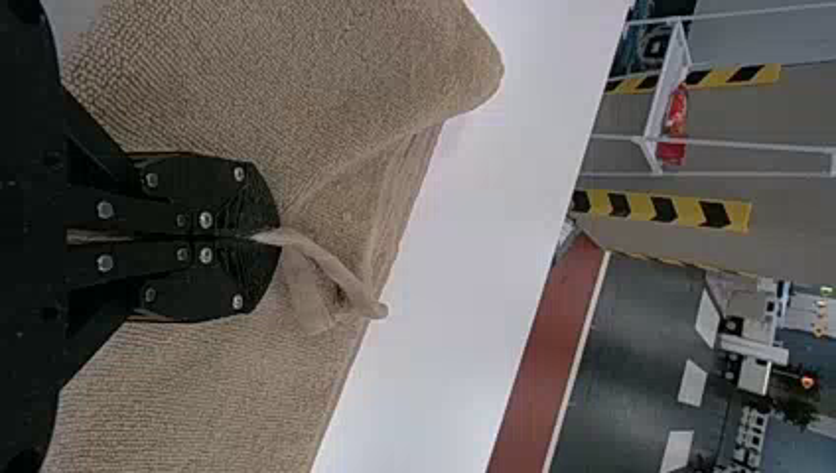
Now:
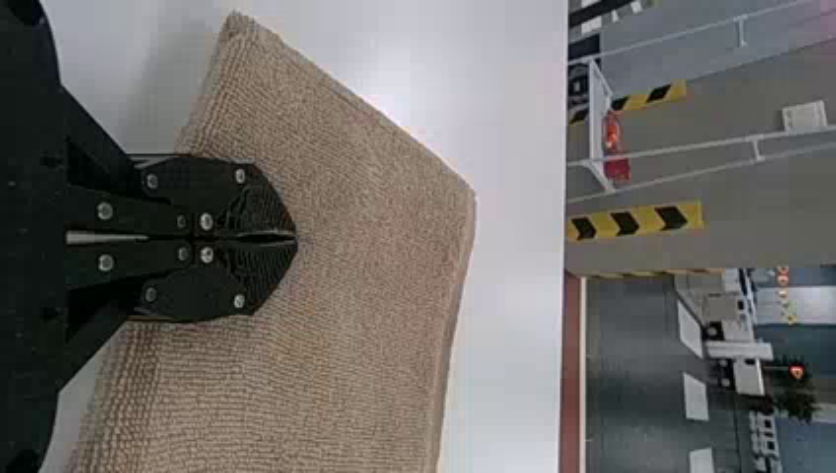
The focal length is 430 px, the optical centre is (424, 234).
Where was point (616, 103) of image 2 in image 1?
[692, 76]
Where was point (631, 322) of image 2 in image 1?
[647, 302]
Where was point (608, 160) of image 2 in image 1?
[663, 141]
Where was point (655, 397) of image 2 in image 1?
[651, 376]
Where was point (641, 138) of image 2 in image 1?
[708, 121]
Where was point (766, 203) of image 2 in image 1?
[823, 222]
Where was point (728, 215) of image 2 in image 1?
[776, 226]
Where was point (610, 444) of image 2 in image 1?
[591, 411]
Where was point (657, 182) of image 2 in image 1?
[710, 173]
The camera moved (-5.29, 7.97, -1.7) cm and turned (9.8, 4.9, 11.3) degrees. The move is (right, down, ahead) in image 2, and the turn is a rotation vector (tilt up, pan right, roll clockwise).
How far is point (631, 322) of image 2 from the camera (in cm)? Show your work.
Same point in image 1: (647, 302)
Lens distortion: small
With the camera's turn undone = (647, 302) rotated by (-9.8, -4.9, -11.3) degrees = (625, 333)
Shift in y = 333 - 322 = 11 px
Pixels from centre = 333 - 234 = 99 px
Depth = (focal length * move down - pixels from centre * move ahead) / shift = (430 * 7.97 - 99 * (-1.7)) / 11 = (3427.1 - (-168.3)) / 11 = 3595.4 / 11 = 326.9 cm
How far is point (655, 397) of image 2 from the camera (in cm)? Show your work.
Same point in image 1: (651, 376)
Lens distortion: small
With the camera's turn undone = (651, 376) rotated by (-9.8, -4.9, -11.3) degrees = (649, 408)
Shift in y = 408 - 397 = 11 px
Pixels from centre = 408 - 234 = 174 px
Depth = (focal length * move down - pixels from centre * move ahead) / shift = (430 * 7.97 - 174 * (-1.7)) / 11 = (3427.1 - (-295.8)) / 11 = 3722.9 / 11 = 338.4 cm
